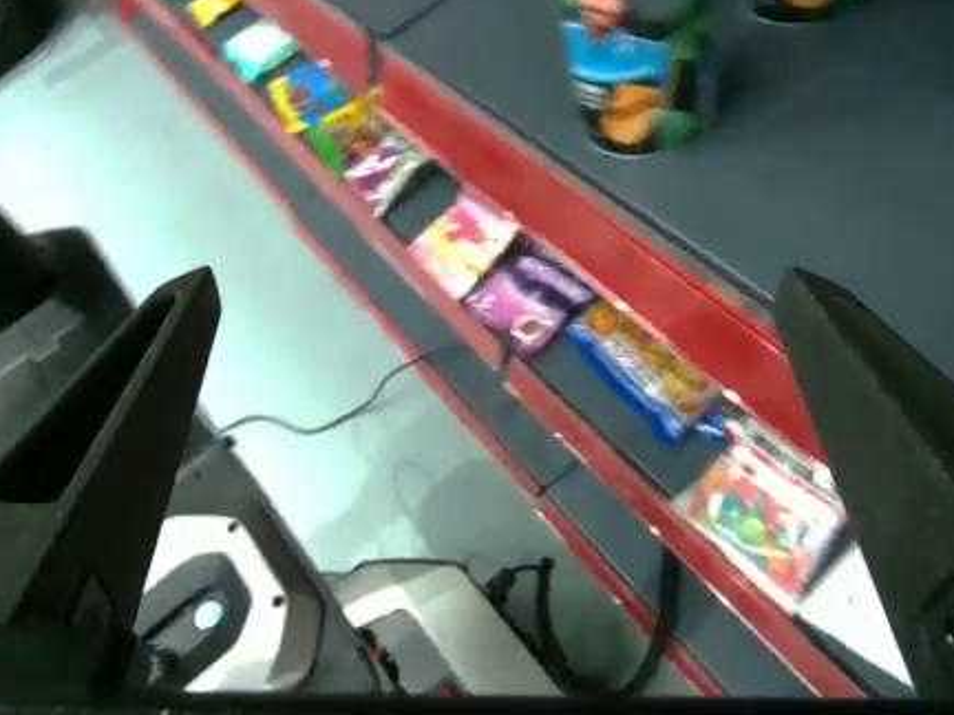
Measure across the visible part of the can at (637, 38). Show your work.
Real size ~ 6.4 cm
Opposite edges: (564, 38), (716, 38)
Size in pixels = 716 - 564 = 152 px
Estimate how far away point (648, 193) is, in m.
0.33
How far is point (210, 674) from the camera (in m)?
0.41
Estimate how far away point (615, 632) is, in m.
1.06
